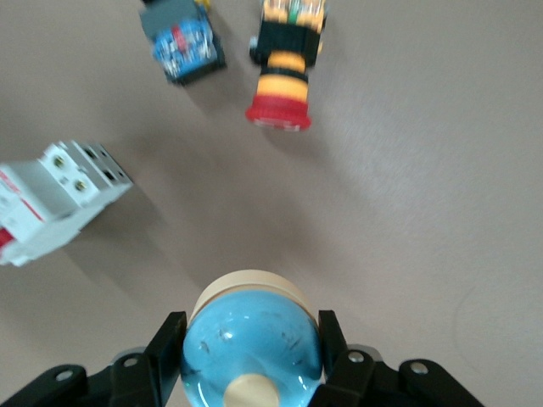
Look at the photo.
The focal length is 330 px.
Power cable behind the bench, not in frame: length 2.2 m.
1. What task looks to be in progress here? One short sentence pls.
The gripper seems to be picking up or moving a round blue object with a cream rim.
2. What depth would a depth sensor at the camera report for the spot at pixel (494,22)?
187 mm from the camera.
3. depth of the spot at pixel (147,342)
251 mm.
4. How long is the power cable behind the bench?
2.2 m
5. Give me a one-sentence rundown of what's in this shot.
A wrist-camera view of black gripper fingers around a shiny blue and cream round object, with a white breaker-like module, a small blue motor or electronic part and a red, orange and black flashlight-like item on a plain grey surface.
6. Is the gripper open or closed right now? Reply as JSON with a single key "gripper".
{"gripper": "closed"}
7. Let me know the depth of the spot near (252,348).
I'd say 114 mm.
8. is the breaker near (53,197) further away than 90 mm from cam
Yes.
